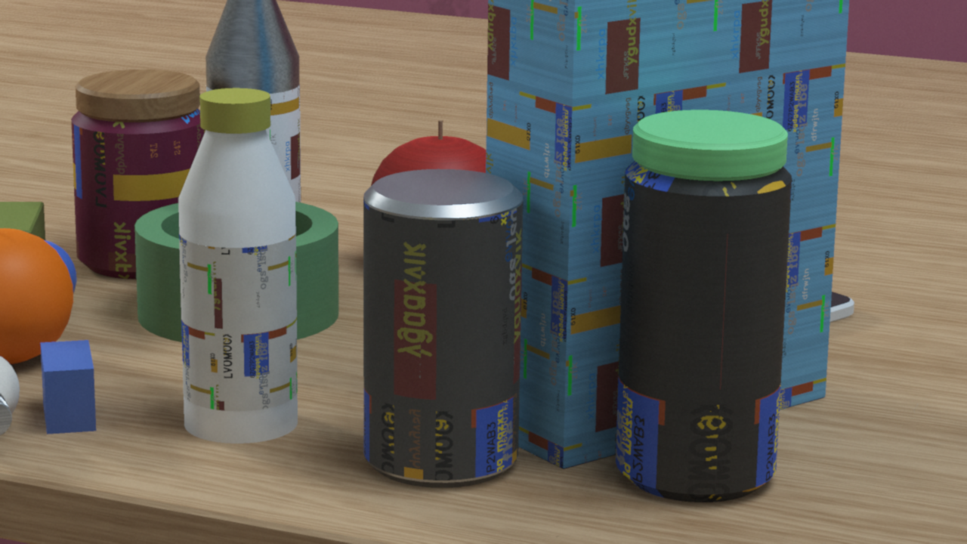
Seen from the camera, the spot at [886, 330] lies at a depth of one thousand one hundred seventy-two millimetres.
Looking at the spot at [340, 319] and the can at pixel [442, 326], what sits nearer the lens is the can at pixel [442, 326].
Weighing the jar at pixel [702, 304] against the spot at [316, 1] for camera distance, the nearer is the jar at pixel [702, 304].
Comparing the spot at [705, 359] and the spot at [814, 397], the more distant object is the spot at [814, 397].
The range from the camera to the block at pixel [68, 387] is one thousand fourteen millimetres.
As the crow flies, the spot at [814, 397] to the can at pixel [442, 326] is two hundred seventeen millimetres.
